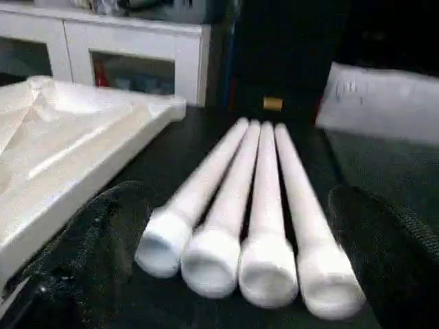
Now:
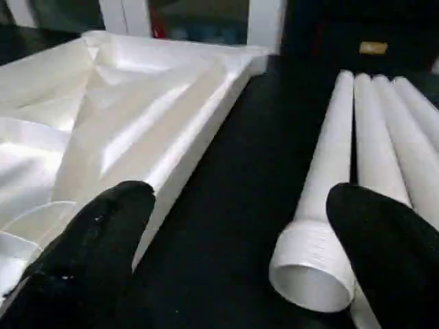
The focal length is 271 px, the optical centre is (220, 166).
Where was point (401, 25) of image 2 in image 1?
[290, 88]
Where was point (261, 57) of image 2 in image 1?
[181, 106]
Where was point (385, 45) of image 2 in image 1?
[281, 102]
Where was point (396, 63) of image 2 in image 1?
[291, 115]
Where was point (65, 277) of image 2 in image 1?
on the gripper
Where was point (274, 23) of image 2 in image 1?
[195, 80]
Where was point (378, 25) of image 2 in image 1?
[274, 87]
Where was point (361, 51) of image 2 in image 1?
[265, 105]
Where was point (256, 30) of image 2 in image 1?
[182, 85]
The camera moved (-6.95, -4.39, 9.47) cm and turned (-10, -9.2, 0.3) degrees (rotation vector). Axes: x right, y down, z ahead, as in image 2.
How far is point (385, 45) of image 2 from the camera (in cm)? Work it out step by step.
Match in image 1: (281, 102)
Lens distortion: small
Corrected for the turn = (281, 102) rotated by (10, 9.2, -0.3) degrees = (334, 44)
Parallax in x = 334 - 385 = -51 px
Pixels from centre = 334 - 220 = 114 px
Depth = (focal length * move right - pixels from centre * move ahead) / parallax = (271 * (-6.95) - 114 * 9.47) / (-51) = (-1883.45 - 1079.58) / (-51) = -2963.03 / (-51) = 58.1 cm
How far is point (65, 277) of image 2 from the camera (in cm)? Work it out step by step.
Match in image 1: it moves with the camera, so can't triangulate
Depth by eye ≈ 5.5 cm
